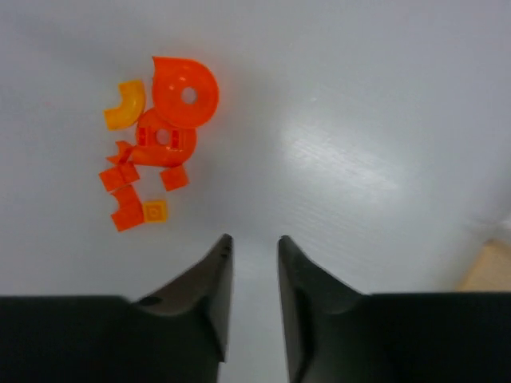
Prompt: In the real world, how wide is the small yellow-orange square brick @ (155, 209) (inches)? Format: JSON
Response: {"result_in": 0.7}

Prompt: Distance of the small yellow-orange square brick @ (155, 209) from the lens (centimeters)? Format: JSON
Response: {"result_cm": 24.6}

